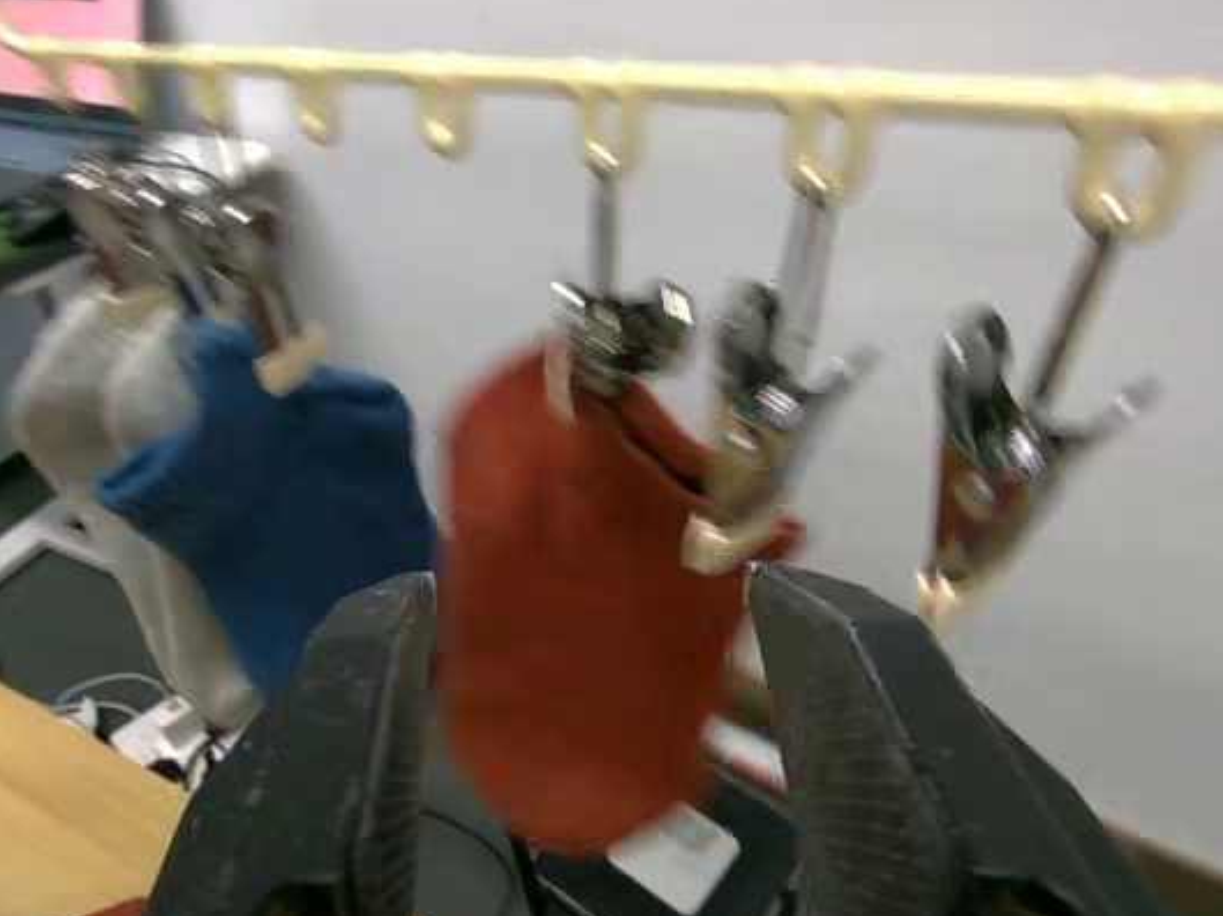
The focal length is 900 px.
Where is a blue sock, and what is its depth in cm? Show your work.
Position in the image: (230, 479)
Edges: (178, 558), (387, 382)
Apparent size = √((387 − 178)² + (558 − 382)²) = 273 px
True size ≈ 7.8 cm
Distance = focal length × true size / apparent size = 900 × 7.8 / 273 = 25.7 cm
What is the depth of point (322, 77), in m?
0.19
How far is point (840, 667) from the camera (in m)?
0.08
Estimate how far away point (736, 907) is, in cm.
91.1
